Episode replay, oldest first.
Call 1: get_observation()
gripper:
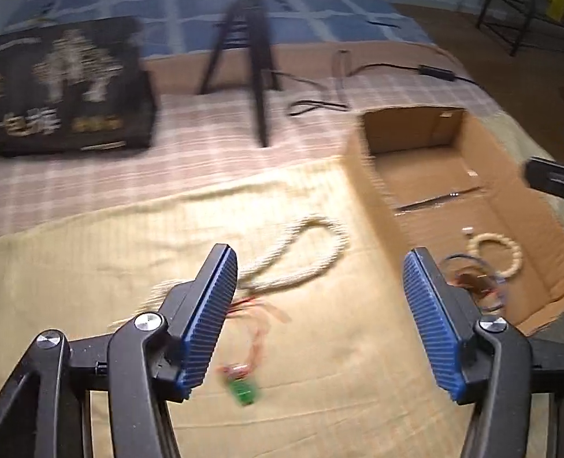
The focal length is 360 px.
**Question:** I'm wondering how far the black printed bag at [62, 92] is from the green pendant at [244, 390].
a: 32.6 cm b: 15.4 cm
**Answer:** a

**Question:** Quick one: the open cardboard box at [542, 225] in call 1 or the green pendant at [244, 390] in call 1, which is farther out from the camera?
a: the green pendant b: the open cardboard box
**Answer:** b

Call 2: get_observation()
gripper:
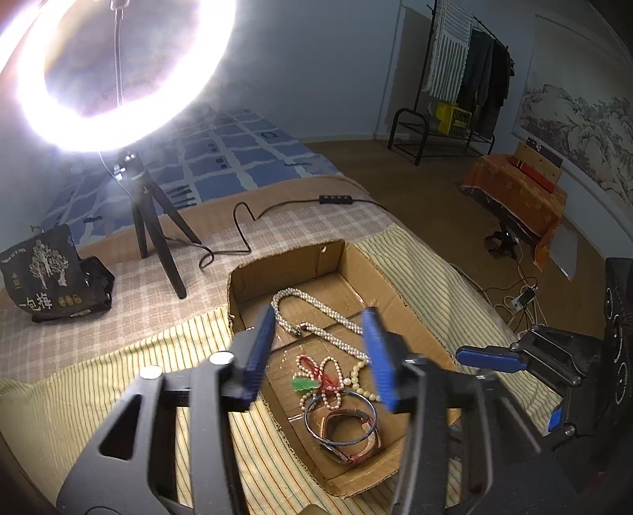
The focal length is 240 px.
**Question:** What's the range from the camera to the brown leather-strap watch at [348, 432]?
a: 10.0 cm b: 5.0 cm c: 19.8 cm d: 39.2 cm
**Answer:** c

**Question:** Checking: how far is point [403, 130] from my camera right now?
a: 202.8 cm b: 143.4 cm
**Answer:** a

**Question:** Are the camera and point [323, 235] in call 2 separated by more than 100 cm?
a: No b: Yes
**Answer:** a

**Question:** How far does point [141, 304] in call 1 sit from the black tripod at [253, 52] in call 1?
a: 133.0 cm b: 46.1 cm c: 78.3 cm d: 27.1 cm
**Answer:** d

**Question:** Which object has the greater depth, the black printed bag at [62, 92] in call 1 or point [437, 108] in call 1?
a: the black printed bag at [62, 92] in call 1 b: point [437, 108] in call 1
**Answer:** b

